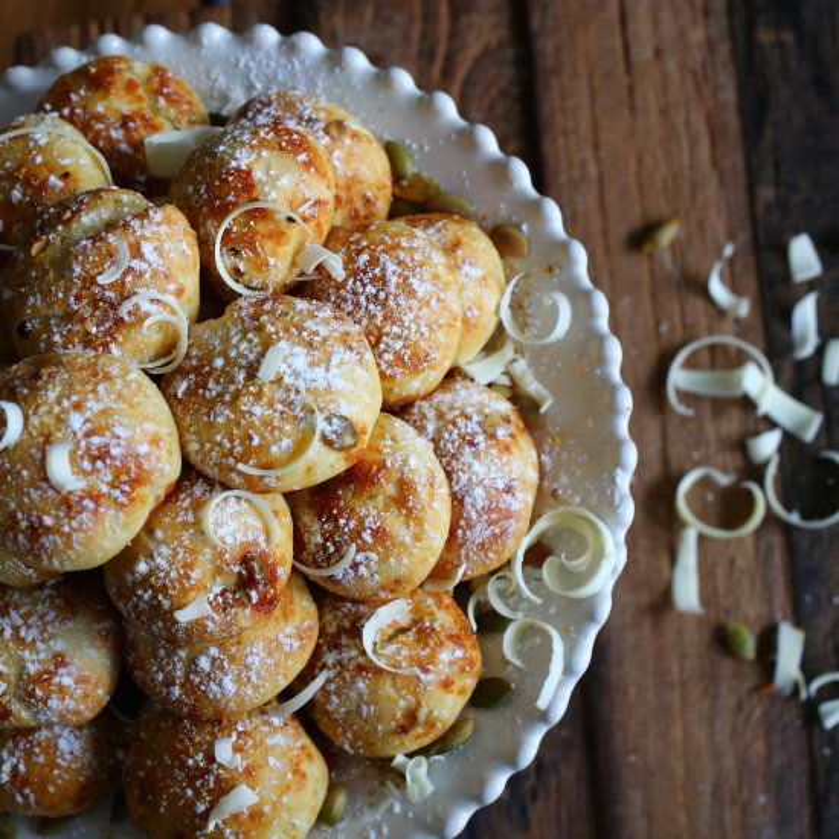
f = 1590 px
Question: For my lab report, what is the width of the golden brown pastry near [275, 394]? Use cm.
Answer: About 4.5 centimeters across.

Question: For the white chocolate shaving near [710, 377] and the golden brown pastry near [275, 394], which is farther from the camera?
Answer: The farther one is the white chocolate shaving.

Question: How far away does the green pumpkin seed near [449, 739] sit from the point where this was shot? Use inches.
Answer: The camera is 15.4 inches from the green pumpkin seed near [449, 739].

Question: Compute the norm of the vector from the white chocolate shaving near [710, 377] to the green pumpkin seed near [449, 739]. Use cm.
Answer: Somewhere around 15.7 centimeters.

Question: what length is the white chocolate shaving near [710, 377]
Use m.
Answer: I'd guess 0.031 meters.

